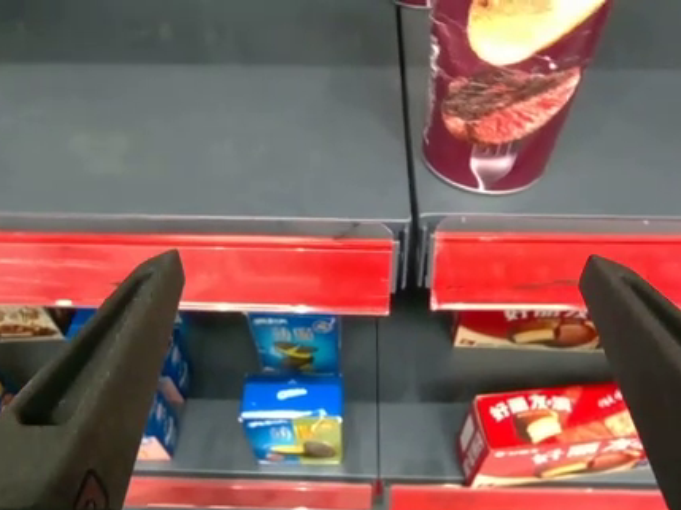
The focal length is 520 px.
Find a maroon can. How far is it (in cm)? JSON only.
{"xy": [511, 45], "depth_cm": 20.3}
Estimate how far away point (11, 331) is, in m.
0.652
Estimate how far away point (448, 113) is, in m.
0.239
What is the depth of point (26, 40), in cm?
35.3
